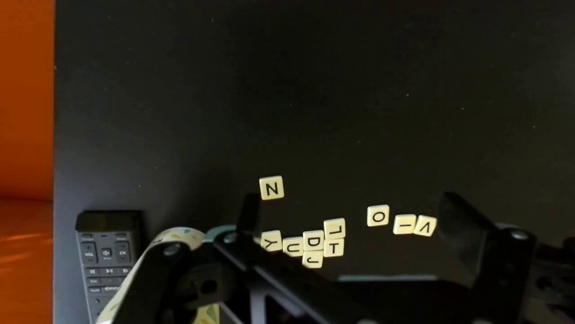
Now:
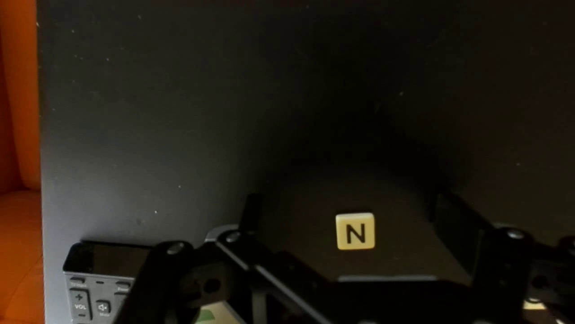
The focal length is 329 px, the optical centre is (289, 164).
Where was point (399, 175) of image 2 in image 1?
[293, 152]
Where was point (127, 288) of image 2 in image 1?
[124, 237]
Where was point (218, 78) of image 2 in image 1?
[180, 99]
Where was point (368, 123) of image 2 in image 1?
[272, 122]
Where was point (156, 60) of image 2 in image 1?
[138, 89]
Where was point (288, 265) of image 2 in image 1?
on the gripper
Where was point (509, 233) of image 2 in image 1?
on the gripper
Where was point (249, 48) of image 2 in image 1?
[199, 81]
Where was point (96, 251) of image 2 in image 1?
[98, 217]
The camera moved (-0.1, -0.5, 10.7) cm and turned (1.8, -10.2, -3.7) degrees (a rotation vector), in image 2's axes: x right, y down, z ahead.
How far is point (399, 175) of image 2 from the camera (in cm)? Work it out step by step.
In image 1: (293, 152)
Lens distortion: small
With the camera's turn undone = (293, 152) rotated by (-1.8, 10.2, 3.7) degrees = (353, 164)
Shift in x = 353 − 399 = -46 px
Pixels from centre = 353 − 289 = 64 px
Depth = (focal length × move right − pixels from centre × move ahead) / shift = (329 × (-0.1) − 64 × 10.7) / (-46) = (-32.9 − 684.8) / (-46) = -717.7 / (-46) = 15.6 cm
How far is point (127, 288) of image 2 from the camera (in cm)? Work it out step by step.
In image 1: (124, 237)
Lens distortion: small
With the camera's turn undone = (124, 237) rotated by (-1.8, 10.2, 3.7) degrees = (187, 234)
Shift in x = 187 − 127 = 60 px
Pixels from centre = 187 − 289 = -102 px
Depth = (focal length × move right − pixels from centre × move ahead) / shift = (329 × (-0.1) − (-102) × 10.7) / 60 = (-32.9 − (-1091.4)) / 60 = 1058.5 / 60 = 17.6 cm
